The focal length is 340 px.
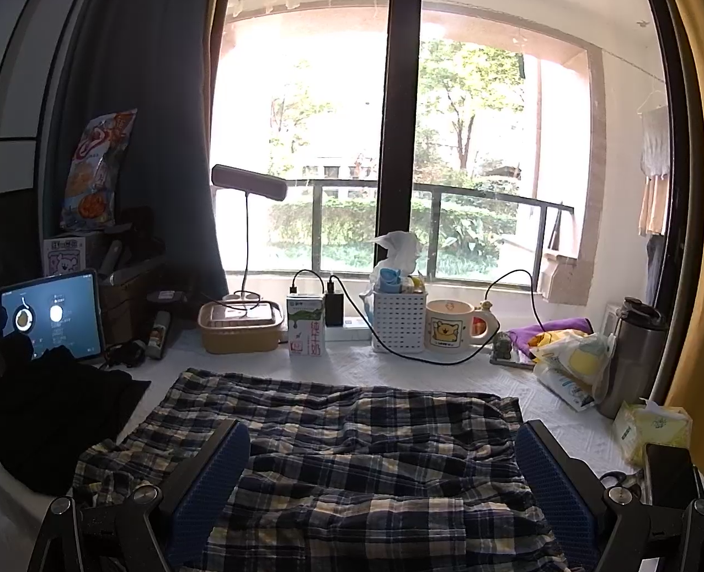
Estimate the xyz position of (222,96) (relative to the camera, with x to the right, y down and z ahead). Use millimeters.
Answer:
(-817, -1185, 1755)

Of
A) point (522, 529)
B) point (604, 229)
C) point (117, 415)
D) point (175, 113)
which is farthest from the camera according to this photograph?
point (604, 229)

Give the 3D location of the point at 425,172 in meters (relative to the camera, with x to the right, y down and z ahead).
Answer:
(0.477, -0.770, 2.156)

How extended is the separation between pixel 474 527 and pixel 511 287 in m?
2.242

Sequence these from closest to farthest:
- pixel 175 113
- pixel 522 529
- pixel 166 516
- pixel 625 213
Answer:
pixel 166 516 < pixel 522 529 < pixel 175 113 < pixel 625 213

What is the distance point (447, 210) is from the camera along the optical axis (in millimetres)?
2182

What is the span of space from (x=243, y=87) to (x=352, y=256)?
4.362 ft

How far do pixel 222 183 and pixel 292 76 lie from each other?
158.4cm

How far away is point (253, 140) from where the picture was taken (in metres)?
1.856

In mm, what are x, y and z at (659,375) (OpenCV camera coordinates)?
(732, 190, 538)

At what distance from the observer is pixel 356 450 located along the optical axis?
33.5cm

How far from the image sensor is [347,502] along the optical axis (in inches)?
9.76

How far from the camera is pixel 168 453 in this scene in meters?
0.311

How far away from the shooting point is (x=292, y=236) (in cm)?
226.0

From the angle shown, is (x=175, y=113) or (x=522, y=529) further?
(x=175, y=113)

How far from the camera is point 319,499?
25.0 cm

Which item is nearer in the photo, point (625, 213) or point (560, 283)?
point (625, 213)

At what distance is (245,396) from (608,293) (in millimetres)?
2380

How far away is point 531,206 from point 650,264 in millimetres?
937

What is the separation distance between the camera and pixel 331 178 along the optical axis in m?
2.149

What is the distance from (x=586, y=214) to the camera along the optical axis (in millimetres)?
1839

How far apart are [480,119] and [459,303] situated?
6.343 feet

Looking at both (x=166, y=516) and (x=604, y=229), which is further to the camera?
(x=604, y=229)
